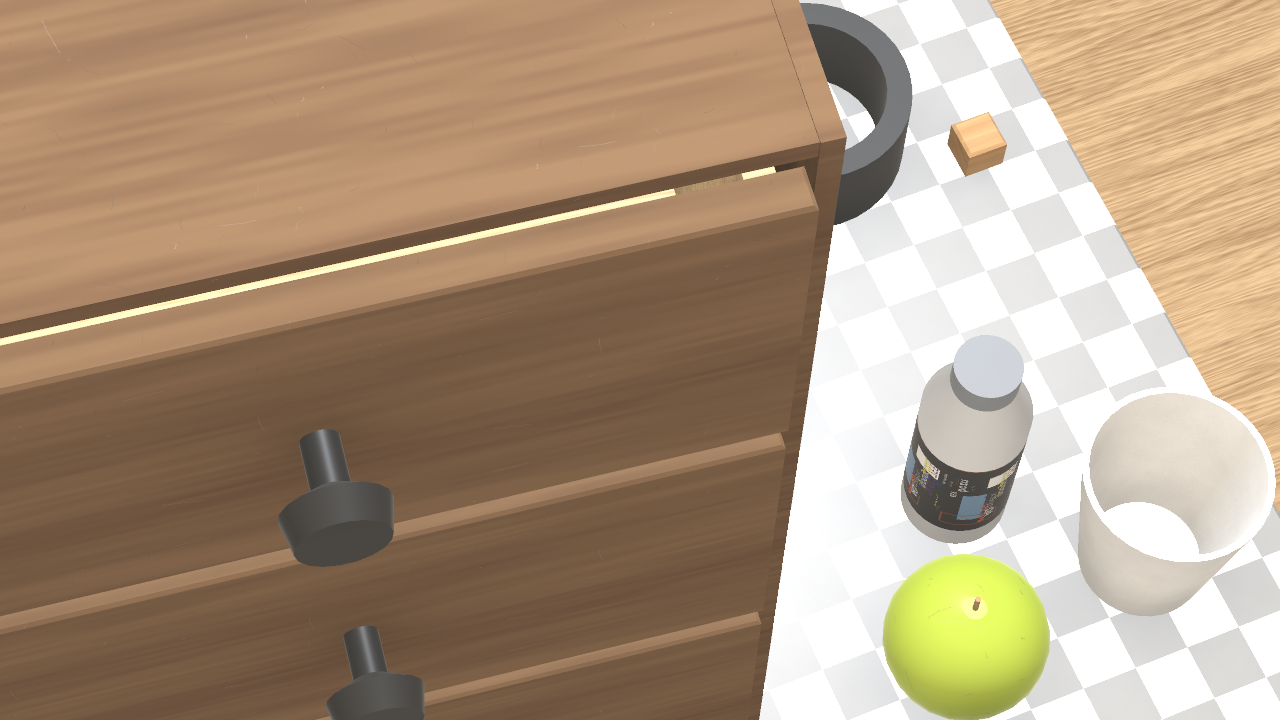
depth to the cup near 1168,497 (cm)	126.2
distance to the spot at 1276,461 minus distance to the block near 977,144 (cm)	89.6
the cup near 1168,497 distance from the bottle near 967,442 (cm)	13.6
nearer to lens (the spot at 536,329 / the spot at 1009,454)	spot at 536,329
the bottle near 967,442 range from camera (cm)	117.8
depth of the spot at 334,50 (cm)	62.6
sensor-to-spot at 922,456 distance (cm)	121.1
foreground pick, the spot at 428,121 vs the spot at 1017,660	spot at 428,121
